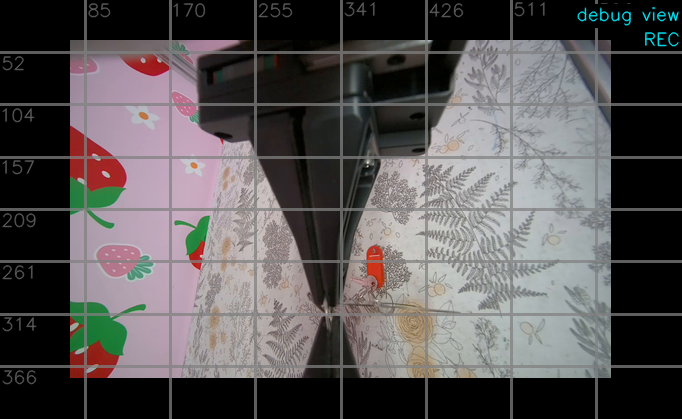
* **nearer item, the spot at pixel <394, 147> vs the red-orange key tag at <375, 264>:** spot at pixel <394, 147>
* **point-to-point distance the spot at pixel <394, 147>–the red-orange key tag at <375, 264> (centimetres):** 16.9
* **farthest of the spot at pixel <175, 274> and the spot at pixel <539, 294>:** spot at pixel <175, 274>
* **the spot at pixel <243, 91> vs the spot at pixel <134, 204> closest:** spot at pixel <243, 91>
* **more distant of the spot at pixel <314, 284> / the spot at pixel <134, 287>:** spot at pixel <134, 287>
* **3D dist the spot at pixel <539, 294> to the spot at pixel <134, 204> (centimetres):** 71.8
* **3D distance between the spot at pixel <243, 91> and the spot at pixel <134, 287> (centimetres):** 57.8
